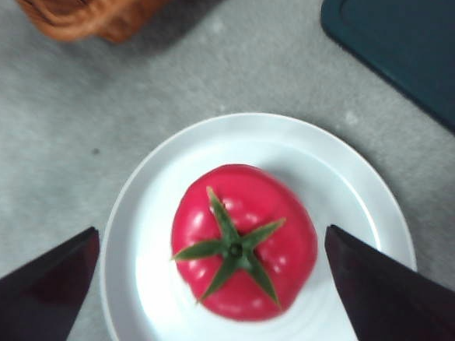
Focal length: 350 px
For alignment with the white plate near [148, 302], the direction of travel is left.
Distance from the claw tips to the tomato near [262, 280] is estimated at 5.0 centimetres.
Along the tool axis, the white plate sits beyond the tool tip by 7.5 centimetres.
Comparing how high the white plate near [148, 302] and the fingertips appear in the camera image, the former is lower.
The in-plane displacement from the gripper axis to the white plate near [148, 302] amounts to 4.3 centimetres left and 10.2 centimetres down.
